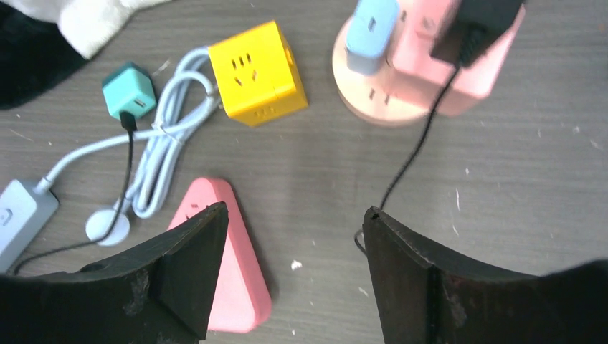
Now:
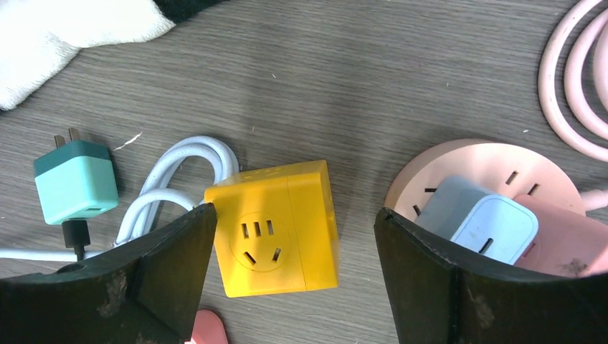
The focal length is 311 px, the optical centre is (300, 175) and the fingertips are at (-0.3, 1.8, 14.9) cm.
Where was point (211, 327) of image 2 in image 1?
[224, 192]
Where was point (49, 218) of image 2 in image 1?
[111, 110]
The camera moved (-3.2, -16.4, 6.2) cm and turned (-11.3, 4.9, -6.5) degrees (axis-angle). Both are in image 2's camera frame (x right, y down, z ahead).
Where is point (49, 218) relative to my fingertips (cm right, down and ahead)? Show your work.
In image 1: (111, 110)
Lens distortion: small
With the camera's turn undone = (111, 110) rotated by (11.3, -4.9, 6.5) degrees = (70, 10)
Parallax in y = 10 − 218 = -208 px
Pixels from centre = 10 − 175 = -165 px
Depth = (focal length × move down − pixels from centre × move ahead) / parallax = (311 × (-16.4) − (-165) × 6.2) / (-208) = (-5100.4 − (-1023)) / (-208) = -4077.4 / (-208) = 19.6 cm
Right of the camera ≈ -16.0 cm
Down from the camera ≈ 2.7 cm
From the fingertips = (right, down, depth) − fingertips = (-16.0, 2.7, 19.6) − (-0.3, 1.8, 14.9) = (-15.7, 0.9, 4.7) cm
Between the fingers? no
